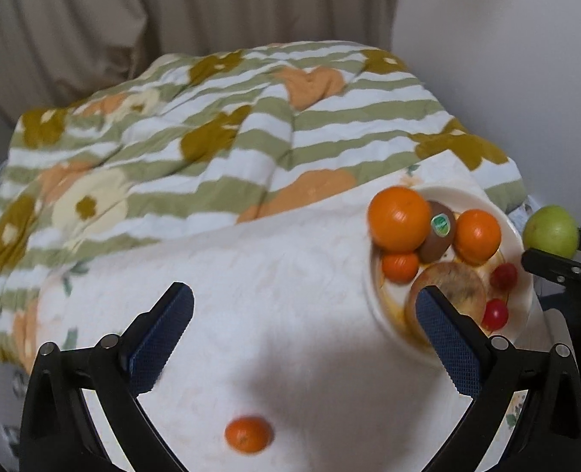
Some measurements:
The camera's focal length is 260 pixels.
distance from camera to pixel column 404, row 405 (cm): 19.0
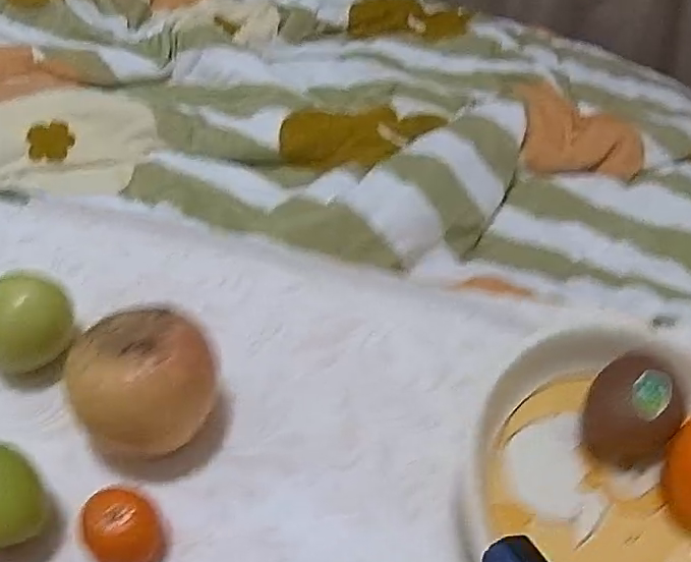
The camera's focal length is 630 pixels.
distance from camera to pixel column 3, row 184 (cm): 71.8
